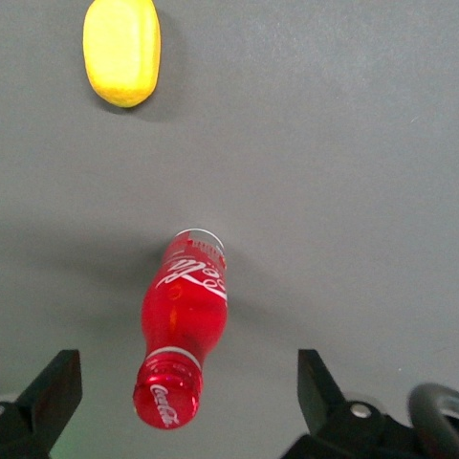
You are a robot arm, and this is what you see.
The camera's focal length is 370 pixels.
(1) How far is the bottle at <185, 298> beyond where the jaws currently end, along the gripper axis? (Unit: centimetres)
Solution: 3.3
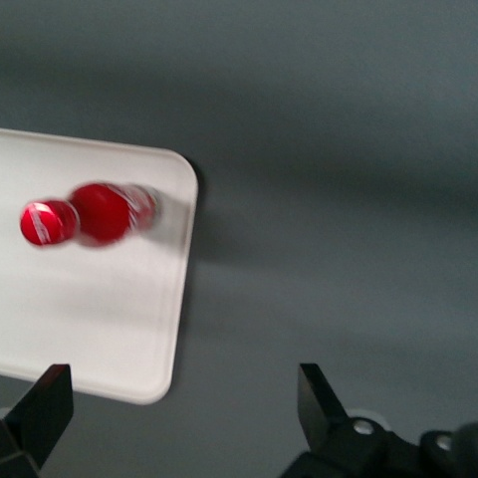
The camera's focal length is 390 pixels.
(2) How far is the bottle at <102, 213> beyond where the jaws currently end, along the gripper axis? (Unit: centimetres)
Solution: 11.6
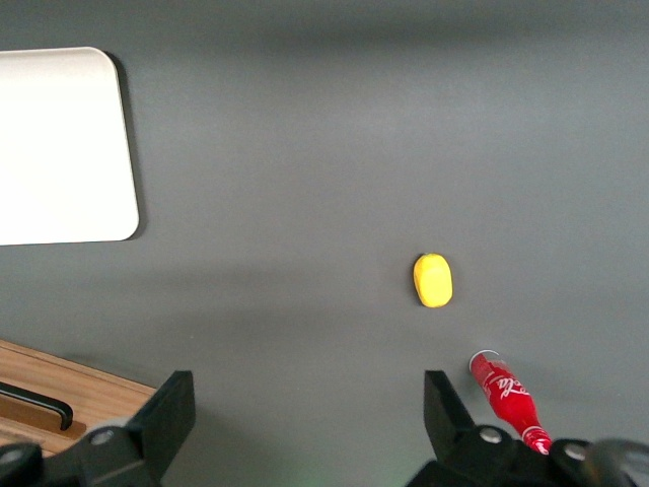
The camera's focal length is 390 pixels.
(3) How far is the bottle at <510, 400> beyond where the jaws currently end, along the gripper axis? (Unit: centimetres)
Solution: 32.0
